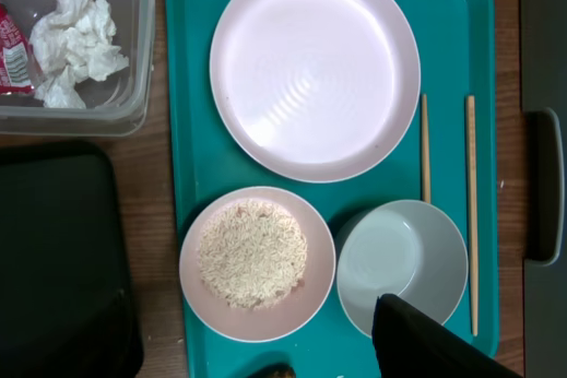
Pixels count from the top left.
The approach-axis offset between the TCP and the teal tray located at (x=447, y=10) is twelve inches.
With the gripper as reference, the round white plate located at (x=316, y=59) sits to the right.
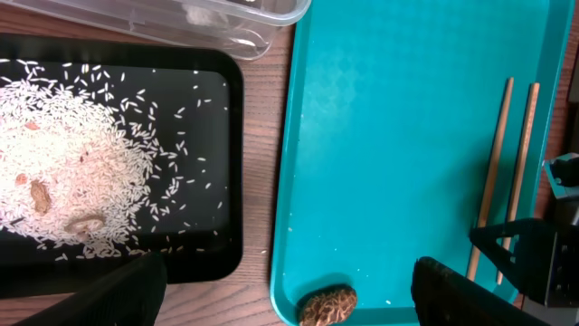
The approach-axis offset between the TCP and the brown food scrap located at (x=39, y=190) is five inches.
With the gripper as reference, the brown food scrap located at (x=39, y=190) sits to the left.
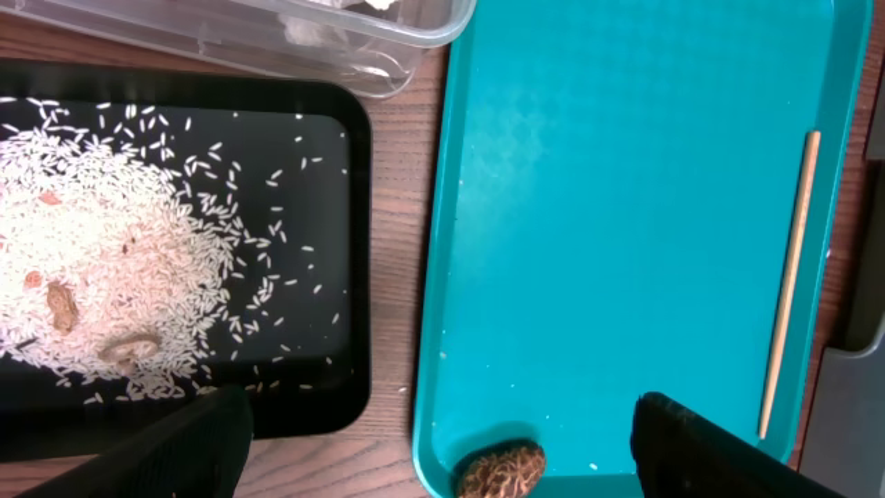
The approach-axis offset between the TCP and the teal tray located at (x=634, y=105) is ten inches.
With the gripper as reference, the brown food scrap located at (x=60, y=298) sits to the left.
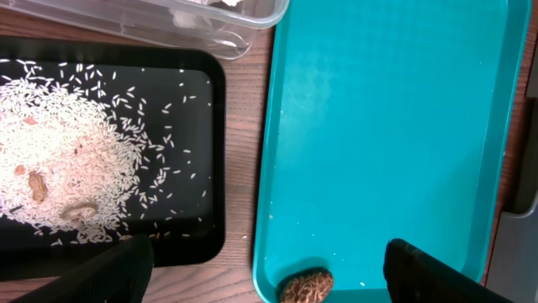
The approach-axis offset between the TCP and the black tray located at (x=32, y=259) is four inches.
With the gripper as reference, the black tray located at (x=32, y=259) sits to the left.
